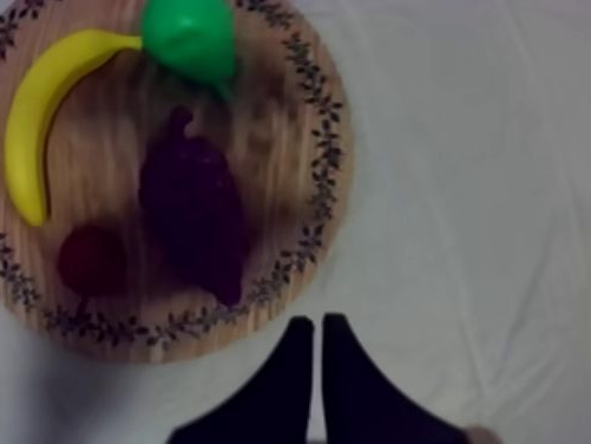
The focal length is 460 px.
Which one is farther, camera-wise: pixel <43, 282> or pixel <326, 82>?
pixel <326, 82>
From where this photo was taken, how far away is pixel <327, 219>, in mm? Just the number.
337
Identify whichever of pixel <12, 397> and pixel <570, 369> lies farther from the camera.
pixel <570, 369>
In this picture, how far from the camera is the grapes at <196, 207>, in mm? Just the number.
272
